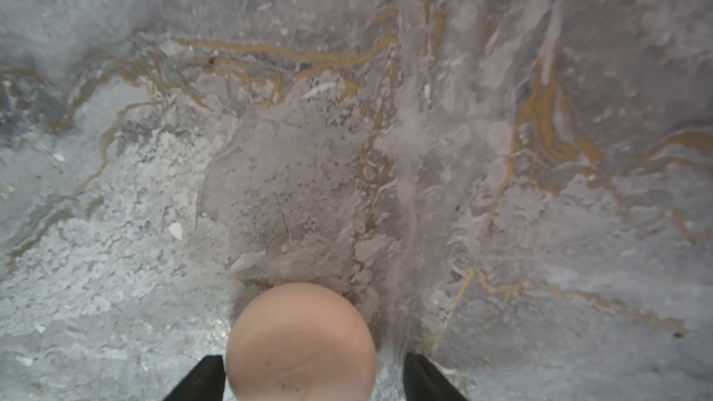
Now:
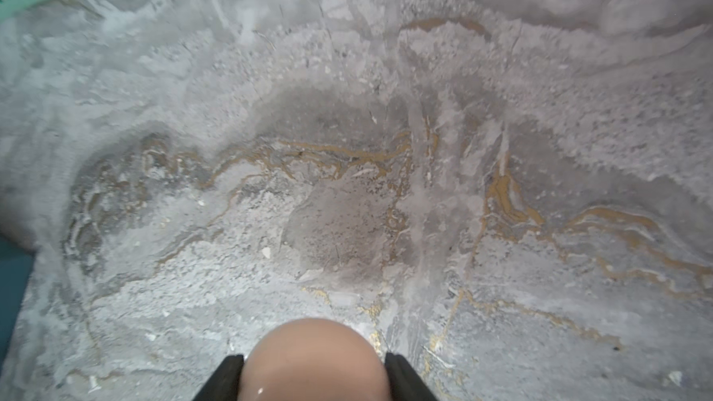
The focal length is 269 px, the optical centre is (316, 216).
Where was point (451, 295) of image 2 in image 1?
[455, 277]
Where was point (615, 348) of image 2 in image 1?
[677, 334]
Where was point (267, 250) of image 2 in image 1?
[176, 228]
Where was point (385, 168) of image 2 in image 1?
[355, 80]
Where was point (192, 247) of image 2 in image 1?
[59, 229]
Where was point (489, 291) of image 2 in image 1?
[511, 268]
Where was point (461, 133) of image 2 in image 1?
[483, 9]
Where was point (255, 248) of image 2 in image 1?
[158, 225]
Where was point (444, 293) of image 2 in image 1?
[445, 275]
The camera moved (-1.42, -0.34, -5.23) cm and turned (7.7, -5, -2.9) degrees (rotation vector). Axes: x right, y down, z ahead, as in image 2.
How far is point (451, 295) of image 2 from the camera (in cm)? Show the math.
In image 1: (455, 277)
Lens distortion: small
Corrected for the turn = (455, 277) rotated by (-7.7, 5, 2.9) degrees = (489, 329)
Shift in x = 489 - 451 = 38 px
Pixels from centre = 489 - 316 = 173 px
Depth = (focal length · move right - pixels from centre · move ahead) / shift = (269 · (-1.42) - 173 · (-5.23)) / 38 = (-381.98 - (-904.79)) / 38 = 522.81 / 38 = 13.8 cm
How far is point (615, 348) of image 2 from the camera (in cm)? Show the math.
In image 1: (677, 334)
Lens distortion: small, but non-square pixels can throw off triangulation
Depth ≈ 12.6 cm
